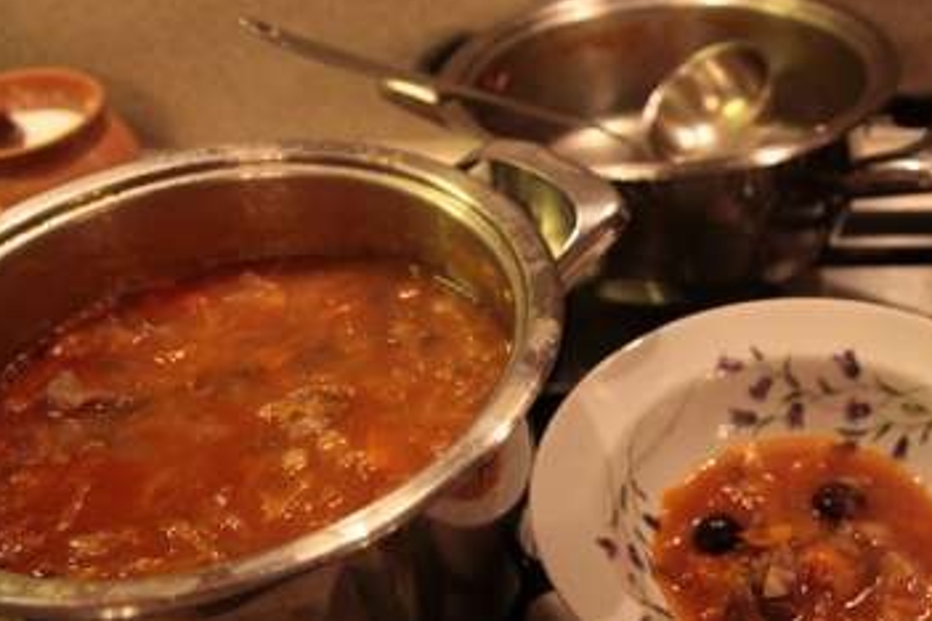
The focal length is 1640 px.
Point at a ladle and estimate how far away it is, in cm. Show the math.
Pixel: (670, 112)
Edge pixels: (240, 22), (760, 112)
Span in pixels = √((760 − 240)² + (112 − 22)²) = 528 px
True span ≈ 29.1 cm
Distance = focal length × true span ÷ span in pixels = 1640 × 29.1 ÷ 528 = 90.4 cm
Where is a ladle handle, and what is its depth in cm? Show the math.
Pixel: (410, 78)
Edge pixels: (240, 22), (630, 139)
Span in pixels = √((630 − 240)² + (139 − 22)²) = 407 px
True span ≈ 19.5 cm
Distance = focal length × true span ÷ span in pixels = 1640 × 19.5 ÷ 407 = 78.6 cm
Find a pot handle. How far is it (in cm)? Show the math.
Pixel: (556, 203)
Edge pixels: (489, 141), (606, 248)
Span in pixels = √((606 − 489)² + (248 − 141)²) = 159 px
True span ≈ 6.5 cm
Distance = focal length × true span ÷ span in pixels = 1640 × 6.5 ÷ 159 = 67.0 cm
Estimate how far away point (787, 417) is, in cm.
75.4
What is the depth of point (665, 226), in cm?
75.7
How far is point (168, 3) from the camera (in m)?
0.885
